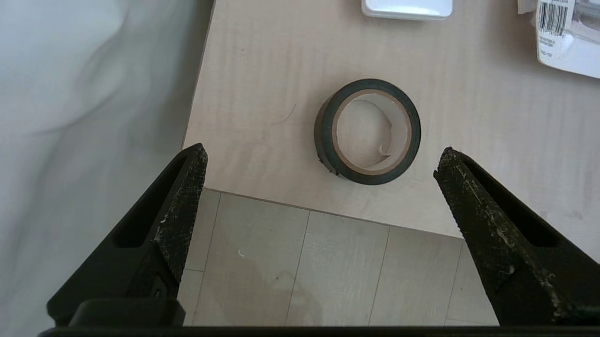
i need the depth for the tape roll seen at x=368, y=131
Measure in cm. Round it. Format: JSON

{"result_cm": 18}

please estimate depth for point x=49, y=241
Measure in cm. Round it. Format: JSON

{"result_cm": 14}

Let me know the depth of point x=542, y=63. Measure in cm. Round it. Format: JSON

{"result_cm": 17}

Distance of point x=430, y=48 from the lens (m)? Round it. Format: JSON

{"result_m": 0.18}

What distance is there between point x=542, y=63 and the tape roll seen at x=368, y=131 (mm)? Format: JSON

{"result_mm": 107}

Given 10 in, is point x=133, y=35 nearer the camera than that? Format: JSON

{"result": true}

